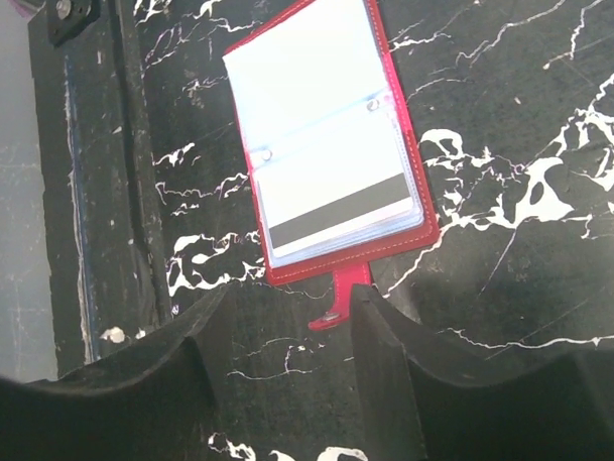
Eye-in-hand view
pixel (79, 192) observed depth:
0.379 metres
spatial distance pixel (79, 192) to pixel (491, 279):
0.341 metres
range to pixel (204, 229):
0.297 metres
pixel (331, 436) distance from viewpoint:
0.236 metres
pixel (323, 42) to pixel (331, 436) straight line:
0.217 metres
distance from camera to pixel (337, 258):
0.235 metres
